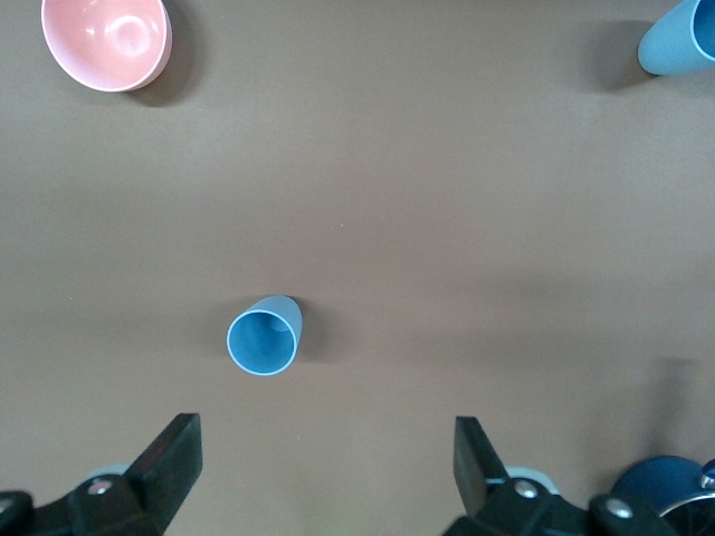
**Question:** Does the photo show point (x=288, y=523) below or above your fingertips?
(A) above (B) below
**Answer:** (B)

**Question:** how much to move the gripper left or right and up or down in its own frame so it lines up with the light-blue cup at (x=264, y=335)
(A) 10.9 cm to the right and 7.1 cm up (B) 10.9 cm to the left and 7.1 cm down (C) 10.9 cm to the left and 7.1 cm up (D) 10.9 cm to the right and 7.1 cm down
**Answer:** (B)

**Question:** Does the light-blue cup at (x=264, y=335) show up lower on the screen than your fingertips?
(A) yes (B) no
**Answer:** (B)

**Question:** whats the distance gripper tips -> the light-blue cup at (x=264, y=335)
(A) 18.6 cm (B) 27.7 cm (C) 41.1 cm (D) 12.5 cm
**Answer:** (C)

